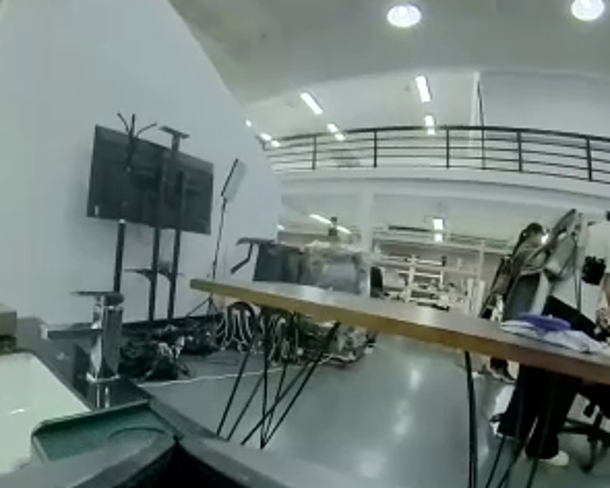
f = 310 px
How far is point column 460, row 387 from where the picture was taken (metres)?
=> 2.80 m
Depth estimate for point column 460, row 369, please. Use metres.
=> 3.42 m
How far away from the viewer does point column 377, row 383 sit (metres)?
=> 2.58 m
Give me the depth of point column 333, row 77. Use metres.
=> 6.45 m
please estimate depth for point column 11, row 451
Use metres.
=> 0.21 m
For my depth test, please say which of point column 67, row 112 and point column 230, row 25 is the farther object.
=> point column 230, row 25
